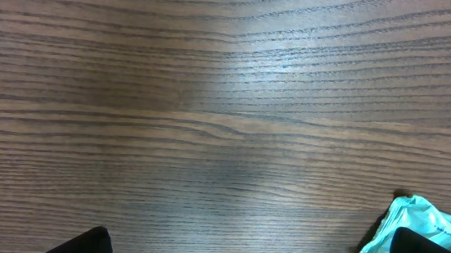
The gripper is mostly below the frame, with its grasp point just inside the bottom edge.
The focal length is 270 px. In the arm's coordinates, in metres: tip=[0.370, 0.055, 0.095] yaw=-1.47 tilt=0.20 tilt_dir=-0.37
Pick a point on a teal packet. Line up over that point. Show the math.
Teal packet: at (412, 213)
Going straight down, the gripper lands at: (231, 154)
Offset right in the picture ~ 0.155 m
Offset up in the picture ~ -0.056 m
Picture right, in the arm's axes = (cos(yaw), sin(yaw)) = (cos(-1.47), sin(-1.47)) = (0.101, -0.995)
Picture up, in the arm's axes = (-sin(yaw), cos(yaw)) = (0.995, 0.101)
Move = offset right * picture right + offset up * picture up = 0.155 * (0.101, -0.995) + (-0.056) * (0.995, 0.101) = (-0.040, -0.160) m
Target = tip + move = (0.370, 0.055) + (-0.040, -0.160) = (0.330, -0.105) m
Length of the move = sqrt((-0.040)**2 + (-0.160)**2) = 0.165 m
Lined up before moving (within 0.02 m)? 0.165 >= 0.02, so no
